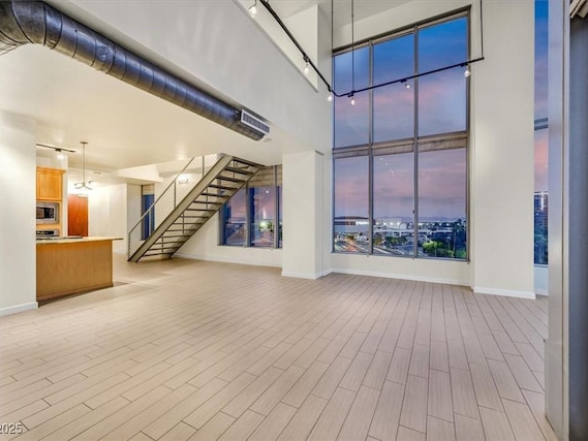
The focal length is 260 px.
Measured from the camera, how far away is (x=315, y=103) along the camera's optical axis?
5668 mm

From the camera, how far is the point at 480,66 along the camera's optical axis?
15.8ft

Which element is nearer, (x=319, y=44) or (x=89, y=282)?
(x=89, y=282)

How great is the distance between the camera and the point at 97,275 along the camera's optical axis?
510cm

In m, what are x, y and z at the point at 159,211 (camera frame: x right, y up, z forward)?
(-4.98, 0.34, 9.71)

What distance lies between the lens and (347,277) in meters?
6.11

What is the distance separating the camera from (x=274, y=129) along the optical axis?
4529mm

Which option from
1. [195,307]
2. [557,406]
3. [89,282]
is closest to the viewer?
[557,406]

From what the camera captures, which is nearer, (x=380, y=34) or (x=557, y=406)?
(x=557, y=406)

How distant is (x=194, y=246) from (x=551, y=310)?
9059 millimetres

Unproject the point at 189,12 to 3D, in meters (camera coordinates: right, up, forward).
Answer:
(-1.11, 2.20, 2.78)

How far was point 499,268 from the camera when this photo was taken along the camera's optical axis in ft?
15.4

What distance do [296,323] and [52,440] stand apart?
2.35 m

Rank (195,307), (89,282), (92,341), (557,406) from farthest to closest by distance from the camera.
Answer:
1. (89,282)
2. (195,307)
3. (92,341)
4. (557,406)

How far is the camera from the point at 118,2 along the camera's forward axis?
2186 millimetres

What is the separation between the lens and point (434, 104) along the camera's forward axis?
5721mm

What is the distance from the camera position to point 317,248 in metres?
6.05

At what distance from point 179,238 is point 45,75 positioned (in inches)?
262

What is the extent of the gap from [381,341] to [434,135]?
15.3 feet

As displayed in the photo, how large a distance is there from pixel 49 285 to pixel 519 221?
8108 mm

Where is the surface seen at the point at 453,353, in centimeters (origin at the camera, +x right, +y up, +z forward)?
(160, -134, 262)

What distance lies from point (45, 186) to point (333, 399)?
7247mm

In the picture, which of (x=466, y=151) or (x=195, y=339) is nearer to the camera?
(x=195, y=339)
